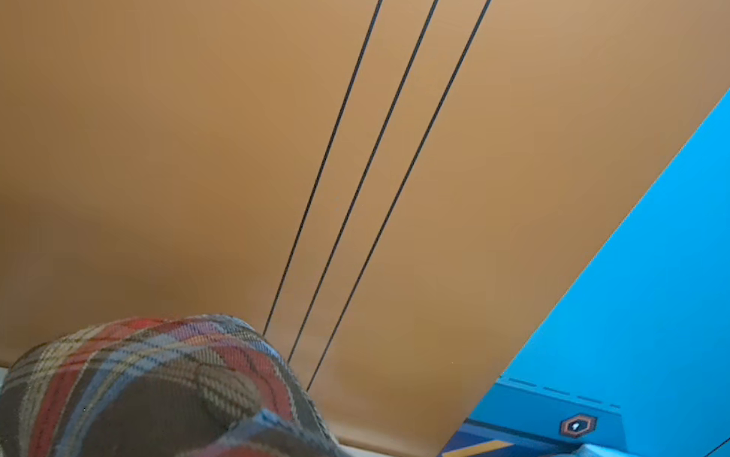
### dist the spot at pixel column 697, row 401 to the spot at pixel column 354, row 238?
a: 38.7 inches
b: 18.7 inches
b

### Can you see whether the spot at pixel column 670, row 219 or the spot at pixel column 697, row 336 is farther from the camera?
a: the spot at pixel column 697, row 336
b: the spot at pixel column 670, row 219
a

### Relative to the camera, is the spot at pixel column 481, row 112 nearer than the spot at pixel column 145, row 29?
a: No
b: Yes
a

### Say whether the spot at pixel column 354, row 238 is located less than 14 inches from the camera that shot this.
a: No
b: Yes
a

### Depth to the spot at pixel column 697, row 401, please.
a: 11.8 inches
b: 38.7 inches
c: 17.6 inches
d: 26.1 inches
d

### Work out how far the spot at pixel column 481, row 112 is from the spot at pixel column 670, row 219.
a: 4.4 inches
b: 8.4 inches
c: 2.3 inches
b

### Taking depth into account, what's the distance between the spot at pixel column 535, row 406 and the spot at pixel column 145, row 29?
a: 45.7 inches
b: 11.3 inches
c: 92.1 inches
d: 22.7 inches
d

